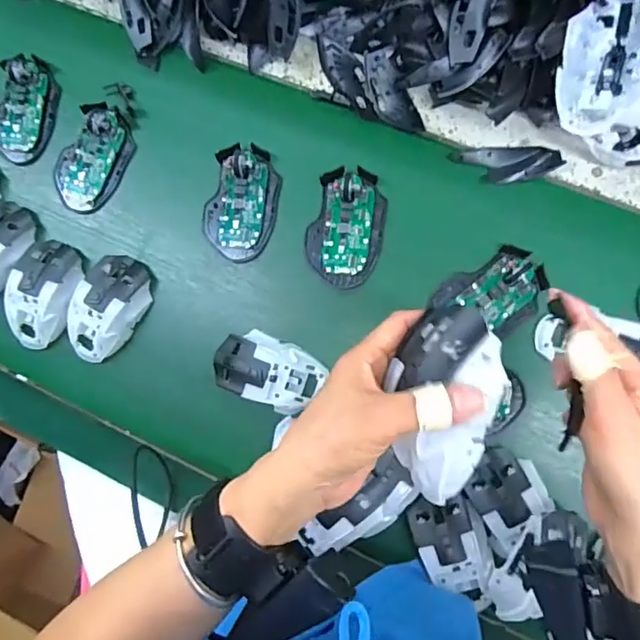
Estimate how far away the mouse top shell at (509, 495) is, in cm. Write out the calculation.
Endpoints: (491, 446), (505, 559)
Actual span: about 10.2 cm
Span in pixels = sqrt((505 - 491)^2 + (559 - 446)^2) = 114 px
Focal length: about 540 px
Distance = focal length * actual span / span in pixels = 540 * 10.2 / 114 = 48.3 cm
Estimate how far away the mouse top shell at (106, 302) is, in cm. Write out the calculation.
Endpoints: (139, 261), (78, 356)
Actual span: about 11.9 cm
Span in pixels = sqrt((139 - 78)^2 + (356 - 261)^2) = 113 px
Distance = focal length * actual span / span in pixels = 540 * 11.9 / 113 = 56.9 cm
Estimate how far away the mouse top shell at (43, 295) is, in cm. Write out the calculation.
Endpoints: (61, 242), (23, 347)
Actual span: about 11.9 cm
Span in pixels = sqrt((61 - 23)^2 + (347 - 242)^2) = 112 px
Distance = focal length * actual span / span in pixels = 540 * 11.9 / 112 = 57.4 cm
